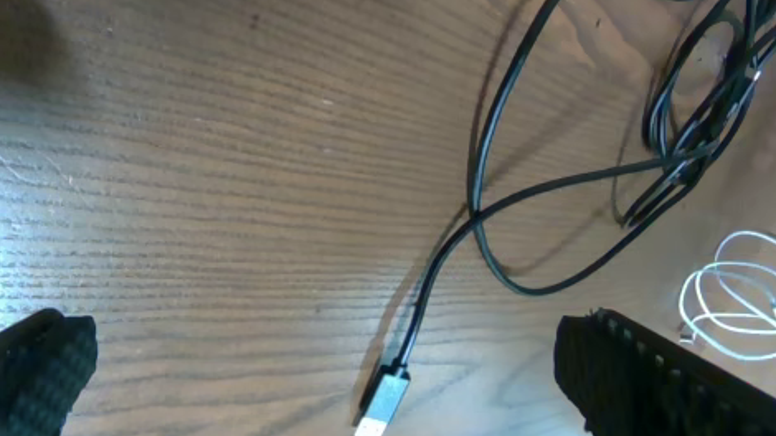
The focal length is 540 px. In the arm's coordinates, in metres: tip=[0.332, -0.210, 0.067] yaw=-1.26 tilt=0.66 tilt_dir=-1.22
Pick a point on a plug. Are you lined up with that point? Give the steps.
Plug: pixel (392, 379)
Spot straight below the gripper: (158, 182)
Gap right in the picture ≈ 0.094 m
Gap up in the picture ≈ -0.130 m
Picture right, in the arm's axes = (cos(yaw), sin(yaw)) = (cos(-1.26), sin(-1.26)) = (0.306, -0.952)
Picture up, in the arm's axes = (-sin(yaw), cos(yaw)) = (0.952, 0.306)
Move = gap right · picture right + gap up · picture up = 0.094 · (0.306, -0.952) + (-0.130) · (0.952, 0.306) = (-0.095, -0.129) m
Goal = tip + move = (0.332, -0.210) + (-0.095, -0.129) = (0.237, -0.339) m
Length of the move = √((-0.095)² + (-0.129)²) = 0.160 m
Lined up (within 0.02 m)? 0.160 ≥ 0.02, so no
